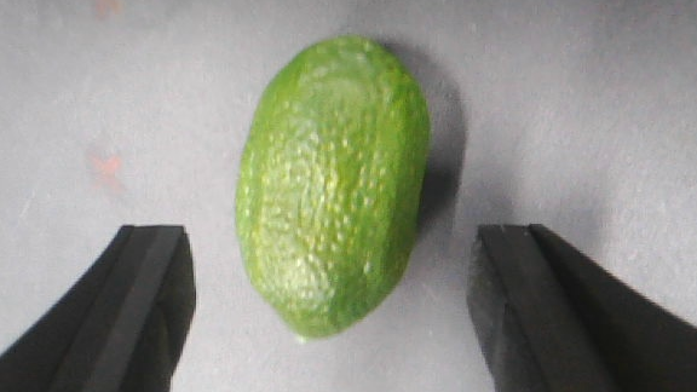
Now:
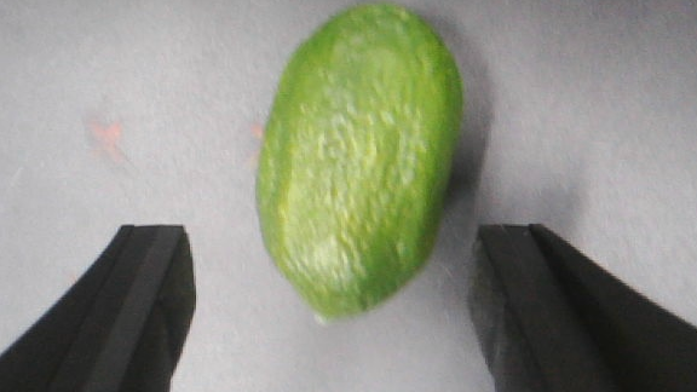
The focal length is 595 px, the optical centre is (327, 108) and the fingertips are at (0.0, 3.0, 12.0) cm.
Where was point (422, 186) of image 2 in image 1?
[384, 208]
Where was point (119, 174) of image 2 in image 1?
[118, 204]
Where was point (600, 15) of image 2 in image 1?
[569, 38]
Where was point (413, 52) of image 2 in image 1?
[373, 81]
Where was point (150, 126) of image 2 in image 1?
[146, 158]
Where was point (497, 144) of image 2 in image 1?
[472, 163]
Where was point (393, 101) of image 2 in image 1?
[354, 127]
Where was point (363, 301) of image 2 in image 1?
[334, 320]
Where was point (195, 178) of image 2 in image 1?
[188, 206]
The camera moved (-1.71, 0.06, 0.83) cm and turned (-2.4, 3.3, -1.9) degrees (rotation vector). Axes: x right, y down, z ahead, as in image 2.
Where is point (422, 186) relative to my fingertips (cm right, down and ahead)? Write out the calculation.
In image 1: (384, 208)
Lens distortion: small
Without the rotation = (384, 208) rotated by (2.4, -3.3, 1.9) degrees = (346, 183)
Parallax in x = 346 - 422 = -76 px
Pixels from centre = 346 - 327 = 19 px
Depth = (focal length * move right - pixels from centre * move ahead) / parallax = (595 * (-1.71) - 19 * 0.83) / (-76) = (-1017.45 - 15.77) / (-76) = -1033.22 / (-76) = 13.6 cm
Right of the camera = (x - centre x) * depth / focal length = (422 - 327) * 13.6 / 595 = 2.2 cm
Down from the camera = (y - centre y) * depth / focal length = (186 - 108) * 13.6 / 595 = 1.8 cm
Offset = (right, down, depth) - fingertips = (2.2, 1.8, 13.6) - (0.0, 3.0, 12.0) = (2.2, -1.2, 1.6) cm
Between the fingers? no
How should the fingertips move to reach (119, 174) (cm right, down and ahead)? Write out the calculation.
In image 1: (118, 204)
Lens distortion: small
Without the rotation = (118, 204) rotated by (2.4, -3.3, 1.9) degrees = (77, 173)
Parallax in x = 77 - 119 = -42 px
Pixels from centre = 77 - 327 = -250 px
Depth = (focal length * move right - pixels from centre * move ahead) / parallax = (595 * (-1.71) - (-250) * 0.83) / (-42) = (-1017.45 - (-207.5)) / (-42) = -809.95 / (-42) = 19.3 cm
Right of the camera = (x - centre x) * depth / focal length = (119 - 327) * 19.3 / 595 = -6.7 cm
Down from the camera = (y - centre y) * depth / focal length = (174 - 108) * 19.3 / 595 = 2.1 cm
Offset = (right, down, depth) - fingertips = (-6.7, 2.1, 19.3) - (0.0, 3.0, 12.0) = (-6.7, -0.9, 7.3) cm
Between the fingers? no
